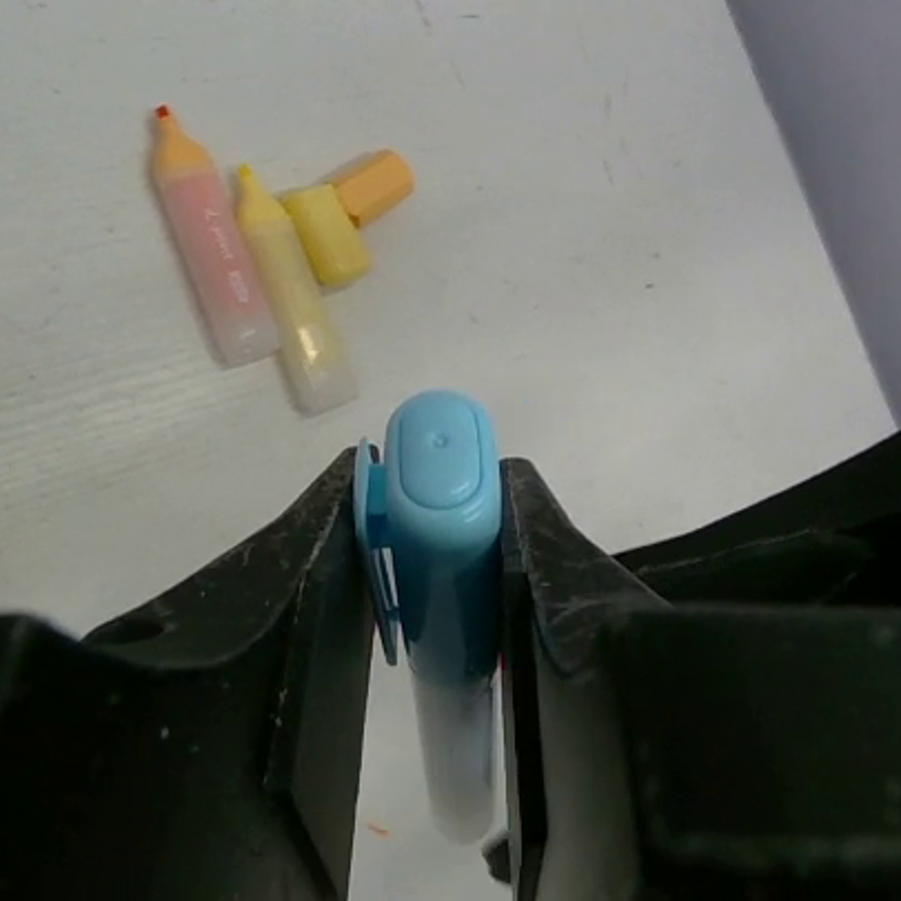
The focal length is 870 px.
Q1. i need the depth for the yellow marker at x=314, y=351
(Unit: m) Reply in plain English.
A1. The estimated depth of the yellow marker at x=314, y=351 from the camera is 0.345 meters.

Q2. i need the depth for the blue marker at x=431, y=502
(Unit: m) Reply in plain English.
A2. The estimated depth of the blue marker at x=431, y=502 from the camera is 0.106 meters.

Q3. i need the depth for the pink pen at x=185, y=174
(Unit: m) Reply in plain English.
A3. The estimated depth of the pink pen at x=185, y=174 from the camera is 0.328 meters.

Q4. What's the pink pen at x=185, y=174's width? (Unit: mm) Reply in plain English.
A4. To grasp the pink pen at x=185, y=174, the gripper must open about 21 millimeters.

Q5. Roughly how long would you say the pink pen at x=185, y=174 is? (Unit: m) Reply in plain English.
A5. The object referred to as the pink pen at x=185, y=174 is roughly 0.104 meters long.

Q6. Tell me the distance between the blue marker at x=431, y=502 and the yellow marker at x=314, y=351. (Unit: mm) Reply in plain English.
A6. The 3D distance between the blue marker at x=431, y=502 and the yellow marker at x=314, y=351 comes to 248 millimeters.

